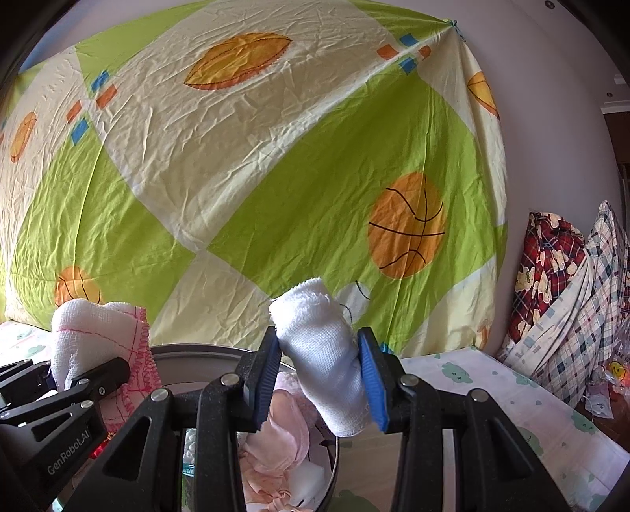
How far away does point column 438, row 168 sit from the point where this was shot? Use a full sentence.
The range from the camera to point column 438, row 168 is 0.330 m.
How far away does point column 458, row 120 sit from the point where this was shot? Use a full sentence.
The range from the camera to point column 458, row 120 is 0.316 m.
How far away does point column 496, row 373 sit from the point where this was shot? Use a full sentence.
The range from the camera to point column 496, row 373 is 0.295 m.
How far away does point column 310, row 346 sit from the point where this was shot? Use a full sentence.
The range from the camera to point column 310, row 346 is 0.107 m.
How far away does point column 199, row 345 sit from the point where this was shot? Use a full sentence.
The range from the camera to point column 199, row 345 is 0.262 m.
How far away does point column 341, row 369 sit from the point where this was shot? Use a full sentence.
The range from the camera to point column 341, row 369 is 0.104 m.
